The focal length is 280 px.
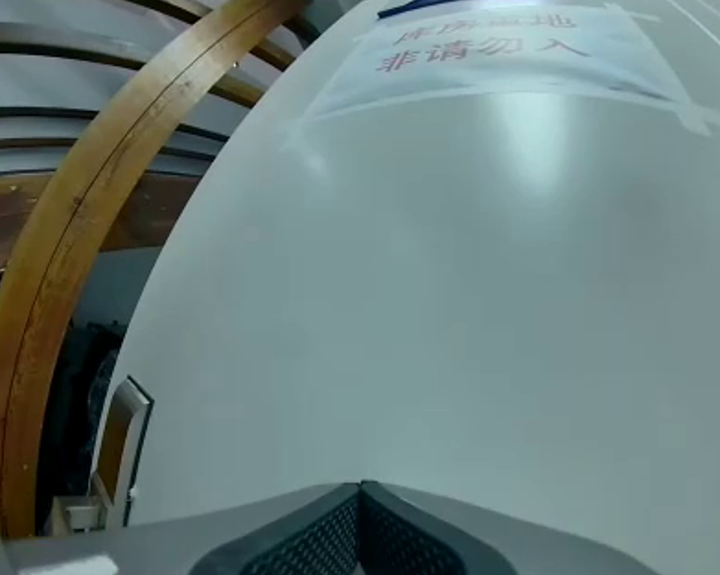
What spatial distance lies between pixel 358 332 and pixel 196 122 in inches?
99.05

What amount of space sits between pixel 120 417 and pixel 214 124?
2.48m

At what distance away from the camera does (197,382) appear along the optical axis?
0.15 meters

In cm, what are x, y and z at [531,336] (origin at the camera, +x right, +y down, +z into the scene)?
(6.0, 1.5, 8.7)

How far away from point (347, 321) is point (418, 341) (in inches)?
1.37

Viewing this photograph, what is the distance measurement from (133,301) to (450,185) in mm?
2826

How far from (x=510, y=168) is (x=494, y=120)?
0.153 feet

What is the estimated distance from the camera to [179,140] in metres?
1.84

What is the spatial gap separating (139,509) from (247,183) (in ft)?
0.92

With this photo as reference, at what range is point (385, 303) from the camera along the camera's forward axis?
0.392 ft

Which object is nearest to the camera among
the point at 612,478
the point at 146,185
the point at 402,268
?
the point at 612,478

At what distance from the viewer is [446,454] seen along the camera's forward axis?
8.0 centimetres

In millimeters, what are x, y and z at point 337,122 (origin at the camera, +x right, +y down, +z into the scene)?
(-18, -138, 226)

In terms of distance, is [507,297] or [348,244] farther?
[348,244]

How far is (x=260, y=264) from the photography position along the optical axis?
174 mm

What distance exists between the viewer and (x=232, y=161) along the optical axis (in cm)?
29.5

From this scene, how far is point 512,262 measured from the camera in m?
0.10

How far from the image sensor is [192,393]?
0.15 metres

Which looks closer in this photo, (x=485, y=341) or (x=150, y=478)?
(x=485, y=341)

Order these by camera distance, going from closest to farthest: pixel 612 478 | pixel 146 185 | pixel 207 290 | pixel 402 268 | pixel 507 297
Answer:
pixel 612 478 → pixel 507 297 → pixel 402 268 → pixel 207 290 → pixel 146 185

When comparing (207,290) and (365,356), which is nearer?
(365,356)

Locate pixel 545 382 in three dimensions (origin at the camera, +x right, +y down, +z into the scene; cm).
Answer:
(6.2, 2.9, 7.8)

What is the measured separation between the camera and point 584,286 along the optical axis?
87 mm
